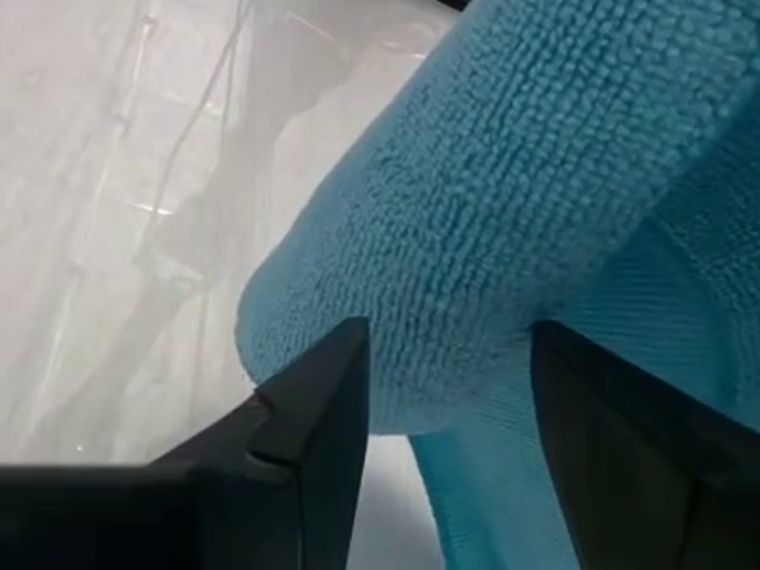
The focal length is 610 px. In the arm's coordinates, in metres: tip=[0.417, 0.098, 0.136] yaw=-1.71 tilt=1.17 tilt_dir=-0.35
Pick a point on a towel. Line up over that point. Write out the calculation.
Towel: pixel (414, 271)
Spot straight below the gripper: (458, 337)
Gap right in the image: about -0.011 m
Gap up in the image: about 0.008 m
Image right, in the arm's axes = (cos(yaw), sin(yaw)) = (cos(-1.71), sin(-1.71)) = (-0.139, -0.990)
Image up, in the arm's axes = (-sin(yaw), cos(yaw)) = (0.990, -0.139)
Move = gap right * image right + gap up * image up = -0.011 * (-0.139, -0.990) + 0.008 * (0.990, -0.139) = (0.009, 0.010) m
New position = tip + move = (0.417, 0.098) + (0.009, 0.010) = (0.426, 0.108) m
Length of the move = sqrt(0.009^2 + 0.010^2) = 0.013 m
Lined up to begin with (within 0.02 m)? 0.013 < 0.02, so yes
